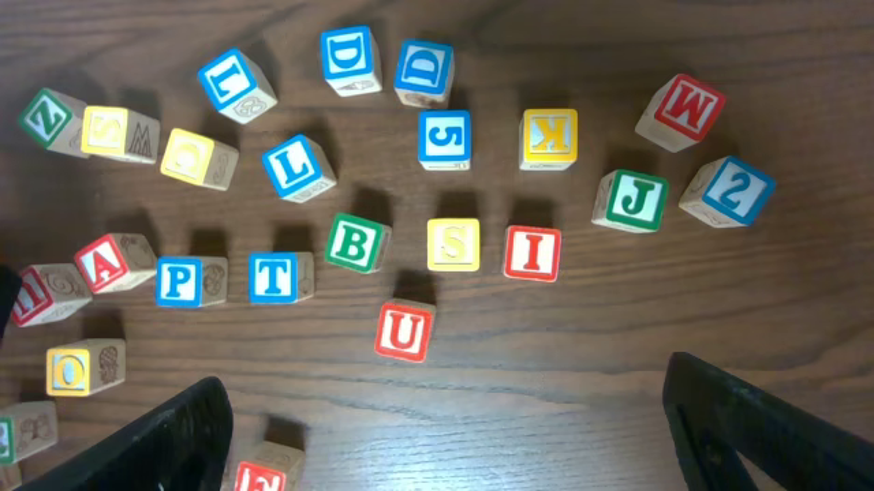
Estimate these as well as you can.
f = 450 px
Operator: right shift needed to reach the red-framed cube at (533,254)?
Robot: Yes.
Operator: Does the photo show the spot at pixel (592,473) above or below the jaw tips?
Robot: Below.
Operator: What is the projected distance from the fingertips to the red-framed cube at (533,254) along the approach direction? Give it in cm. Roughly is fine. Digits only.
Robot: 16
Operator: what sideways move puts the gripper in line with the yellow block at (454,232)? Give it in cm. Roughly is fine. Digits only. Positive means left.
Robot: -1
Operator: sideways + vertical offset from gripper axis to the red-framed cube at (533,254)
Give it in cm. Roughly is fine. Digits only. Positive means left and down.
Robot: (-6, 4)
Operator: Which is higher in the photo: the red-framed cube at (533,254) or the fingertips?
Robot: The red-framed cube at (533,254).
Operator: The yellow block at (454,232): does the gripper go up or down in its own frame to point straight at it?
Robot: down
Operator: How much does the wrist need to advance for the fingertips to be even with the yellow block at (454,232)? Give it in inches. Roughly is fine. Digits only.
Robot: 6
